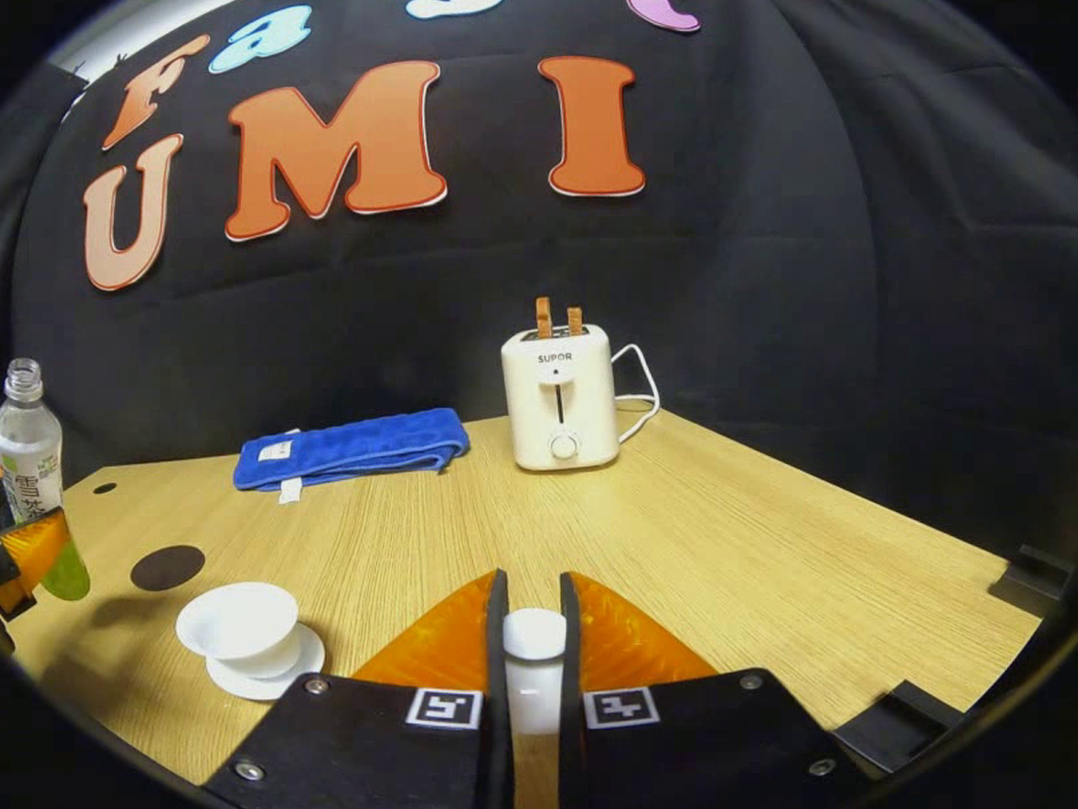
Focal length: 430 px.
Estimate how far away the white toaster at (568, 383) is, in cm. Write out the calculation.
Actual span ≈ 12.4 cm
Endpoints: (506, 388), (613, 380)
Span in pixels = √((613 - 506)² + (388 - 380)²) = 107 px
Distance from the camera = focal length × actual span / span in pixels = 430 × 12.4 / 107 = 49.8 cm
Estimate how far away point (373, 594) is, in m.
0.29
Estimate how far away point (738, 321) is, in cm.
70.0
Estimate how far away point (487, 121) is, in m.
0.58
